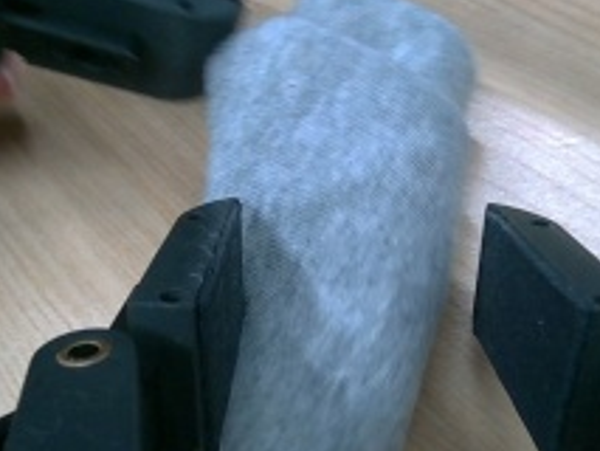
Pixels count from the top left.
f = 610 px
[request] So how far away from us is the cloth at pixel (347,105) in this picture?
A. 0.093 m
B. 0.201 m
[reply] A
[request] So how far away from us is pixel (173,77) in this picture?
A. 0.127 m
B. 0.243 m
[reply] A
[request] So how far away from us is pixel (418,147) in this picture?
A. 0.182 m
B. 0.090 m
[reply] B
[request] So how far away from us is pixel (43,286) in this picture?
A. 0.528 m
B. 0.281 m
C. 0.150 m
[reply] C
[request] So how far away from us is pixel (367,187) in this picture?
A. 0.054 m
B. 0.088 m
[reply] B
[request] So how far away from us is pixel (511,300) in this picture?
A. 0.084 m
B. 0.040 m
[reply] A
